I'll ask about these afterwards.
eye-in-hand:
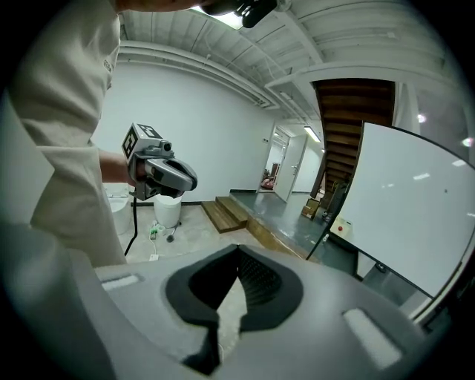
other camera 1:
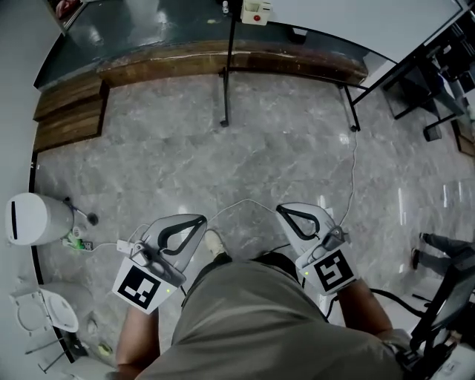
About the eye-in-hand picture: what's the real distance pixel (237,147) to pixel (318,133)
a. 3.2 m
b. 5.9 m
a
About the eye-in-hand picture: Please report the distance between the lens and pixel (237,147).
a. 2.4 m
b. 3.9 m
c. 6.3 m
a
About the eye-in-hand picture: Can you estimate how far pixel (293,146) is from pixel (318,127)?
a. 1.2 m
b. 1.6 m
a
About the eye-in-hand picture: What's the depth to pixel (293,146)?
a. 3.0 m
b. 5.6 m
a
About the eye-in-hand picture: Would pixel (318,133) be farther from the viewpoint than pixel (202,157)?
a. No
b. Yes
b
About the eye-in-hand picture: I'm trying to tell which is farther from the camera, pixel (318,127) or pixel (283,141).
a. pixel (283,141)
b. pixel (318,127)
a
